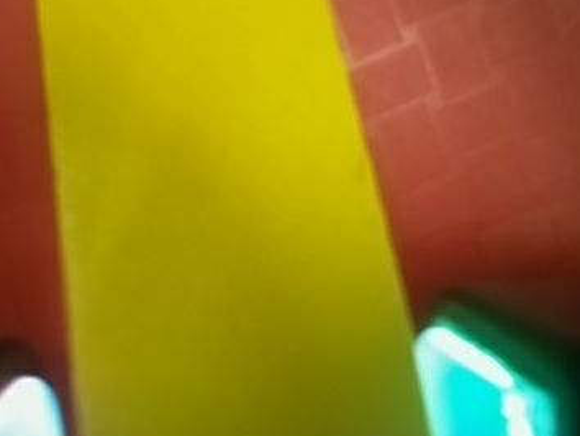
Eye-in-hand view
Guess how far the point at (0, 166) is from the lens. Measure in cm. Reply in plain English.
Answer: Looking through the camera, the point at (0, 166) is about 6.1 cm away.
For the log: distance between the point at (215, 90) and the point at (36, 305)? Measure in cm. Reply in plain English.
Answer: The Euclidean distance from the point at (215, 90) to the point at (36, 305) measures 3.6 cm.
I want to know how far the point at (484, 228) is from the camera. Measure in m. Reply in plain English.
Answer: In camera coordinates, the point at (484, 228) has a depth of 0.068 m.
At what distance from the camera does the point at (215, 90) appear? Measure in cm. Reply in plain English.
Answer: From the viewpoint of this photo, the point at (215, 90) is 5.0 cm away.
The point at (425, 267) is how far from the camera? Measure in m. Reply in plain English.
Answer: The estimated depth of the point at (425, 267) from the camera is 0.068 m.
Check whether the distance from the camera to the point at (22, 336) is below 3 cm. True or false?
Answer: false
